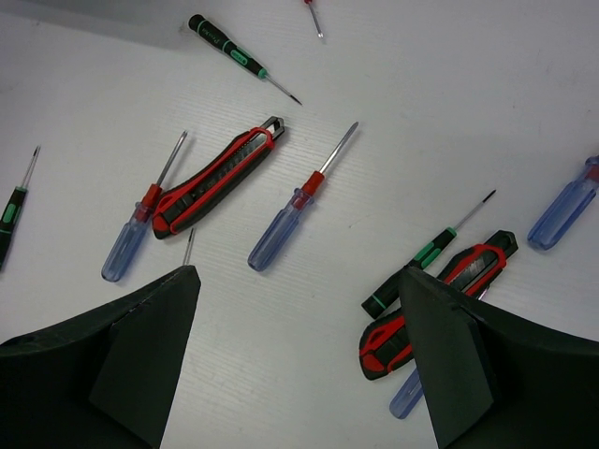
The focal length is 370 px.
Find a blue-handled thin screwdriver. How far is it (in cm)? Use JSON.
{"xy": [129, 238], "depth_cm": 35.2}
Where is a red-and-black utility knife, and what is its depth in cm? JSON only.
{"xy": [185, 203], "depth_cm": 33.9}
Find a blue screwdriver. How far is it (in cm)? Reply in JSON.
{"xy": [285, 222], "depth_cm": 32.0}
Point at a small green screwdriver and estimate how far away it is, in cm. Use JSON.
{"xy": [200, 25], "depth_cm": 36.1}
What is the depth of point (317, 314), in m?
0.319
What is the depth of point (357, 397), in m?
0.304
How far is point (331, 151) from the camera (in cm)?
33.4
